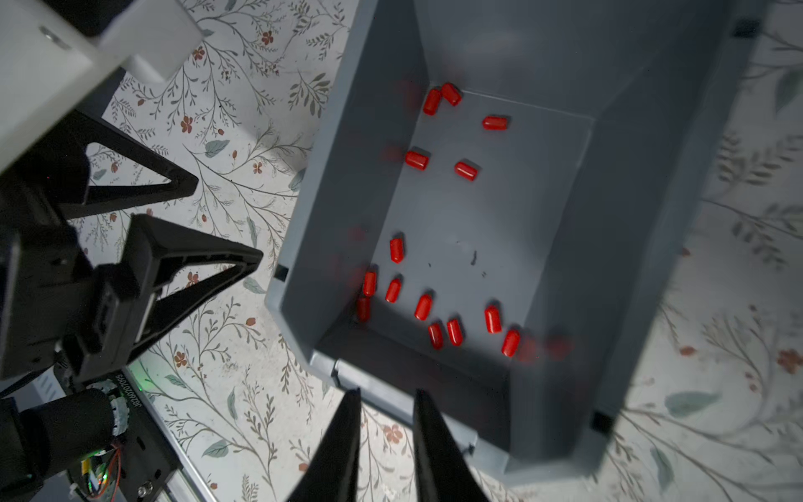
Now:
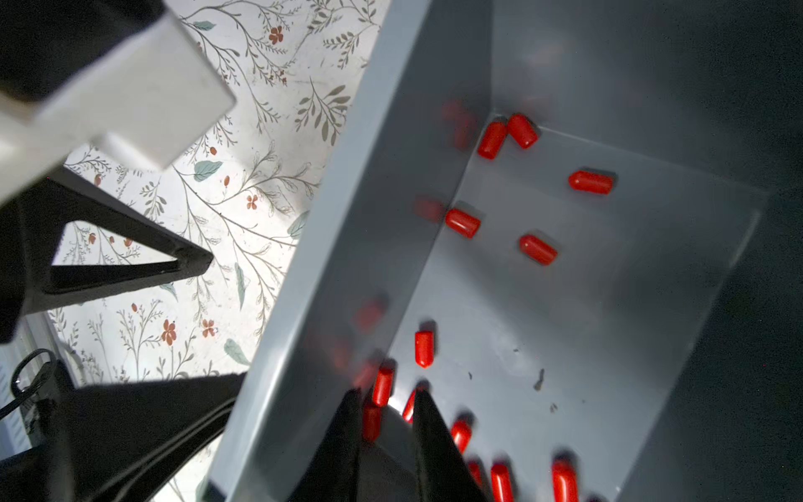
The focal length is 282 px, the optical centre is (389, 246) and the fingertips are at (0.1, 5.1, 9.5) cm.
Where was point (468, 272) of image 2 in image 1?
[423, 194]
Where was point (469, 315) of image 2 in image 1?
[426, 223]
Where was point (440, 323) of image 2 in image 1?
[406, 233]
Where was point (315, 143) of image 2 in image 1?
[305, 117]
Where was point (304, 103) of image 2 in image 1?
[294, 88]
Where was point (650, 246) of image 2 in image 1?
[532, 160]
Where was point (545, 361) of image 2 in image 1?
[476, 244]
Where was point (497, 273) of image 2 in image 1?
[442, 191]
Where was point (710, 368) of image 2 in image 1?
[569, 233]
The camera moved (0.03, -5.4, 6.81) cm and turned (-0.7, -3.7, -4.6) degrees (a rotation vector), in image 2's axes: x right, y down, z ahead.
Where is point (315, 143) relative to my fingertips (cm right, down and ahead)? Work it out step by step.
Same point in image 1: (305, 117)
Lens distortion: small, but non-square pixels can throw off triangulation
Estimated depth ≈ 20.5 cm
Right of the camera ≈ -5.4 cm
Down from the camera ≈ -7.0 cm
From the fingertips = (right, down, depth) - fingertips = (-5.4, -7.0, 20.5) - (0.1, 5.1, 9.5) = (-5.5, -12.1, 11.0) cm
Is that point where the fingertips would close? no
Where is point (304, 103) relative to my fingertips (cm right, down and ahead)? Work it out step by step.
Same point in image 1: (294, 88)
Lens distortion: small, but non-square pixels can throw off triangulation
Estimated depth ≈ 21.1 cm
Right of the camera ≈ -6.3 cm
Down from the camera ≈ -10.0 cm
From the fingertips = (right, down, depth) - fingertips = (-6.3, -10.0, 21.1) - (0.1, 5.1, 9.5) = (-6.4, -15.1, 11.6) cm
Is that point where the fingertips would close? no
